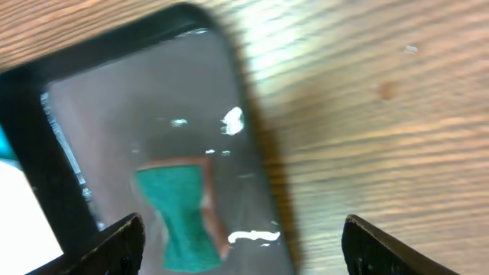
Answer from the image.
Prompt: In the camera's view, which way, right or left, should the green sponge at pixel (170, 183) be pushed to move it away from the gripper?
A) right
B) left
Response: B)

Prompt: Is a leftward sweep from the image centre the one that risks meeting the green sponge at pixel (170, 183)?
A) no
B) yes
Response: B)

